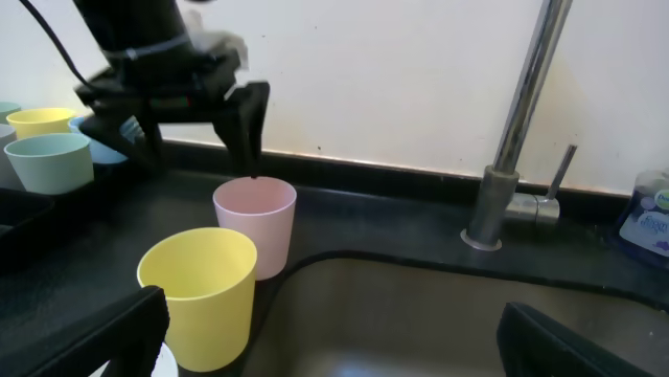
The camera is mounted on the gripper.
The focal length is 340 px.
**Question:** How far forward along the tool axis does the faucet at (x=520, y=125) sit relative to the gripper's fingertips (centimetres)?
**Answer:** Approximately 26.9cm

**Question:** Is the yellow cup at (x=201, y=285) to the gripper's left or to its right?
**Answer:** Left

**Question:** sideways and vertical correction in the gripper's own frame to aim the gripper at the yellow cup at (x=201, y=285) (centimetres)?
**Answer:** 10.9cm left / 12.3cm down

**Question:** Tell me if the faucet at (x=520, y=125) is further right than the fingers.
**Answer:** Yes

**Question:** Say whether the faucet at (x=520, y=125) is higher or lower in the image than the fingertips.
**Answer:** Higher

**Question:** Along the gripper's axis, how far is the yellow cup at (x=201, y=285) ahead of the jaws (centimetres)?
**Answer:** Approximately 13.2cm

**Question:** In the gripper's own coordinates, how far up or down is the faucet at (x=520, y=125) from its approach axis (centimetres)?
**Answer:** 3.1cm down

